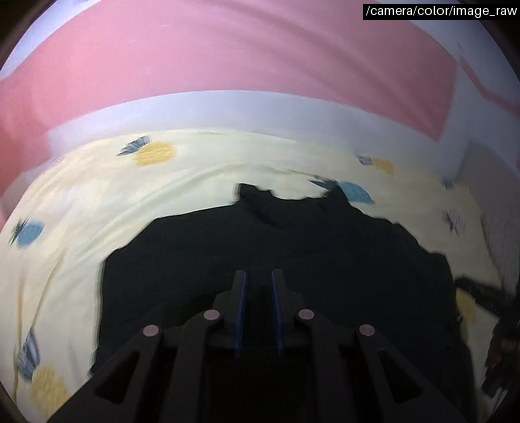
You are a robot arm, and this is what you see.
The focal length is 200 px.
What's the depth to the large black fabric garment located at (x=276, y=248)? 26.6 cm.
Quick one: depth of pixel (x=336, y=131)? 57.8 cm.
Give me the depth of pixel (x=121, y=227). 30.2 cm.
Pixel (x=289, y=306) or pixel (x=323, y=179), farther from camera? Pixel (x=323, y=179).
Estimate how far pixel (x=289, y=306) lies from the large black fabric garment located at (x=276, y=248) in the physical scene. 18.4 cm.
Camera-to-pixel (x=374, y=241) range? 29.4 cm.
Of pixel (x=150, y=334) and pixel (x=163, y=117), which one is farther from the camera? Pixel (x=163, y=117).
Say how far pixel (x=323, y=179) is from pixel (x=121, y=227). 45.5 cm.
